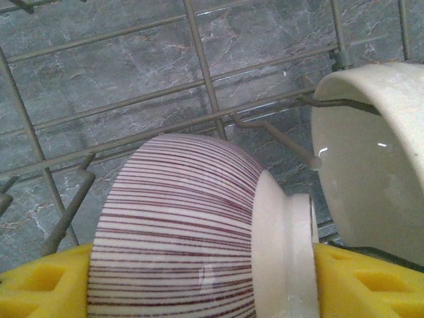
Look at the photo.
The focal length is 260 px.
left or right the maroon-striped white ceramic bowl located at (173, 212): left
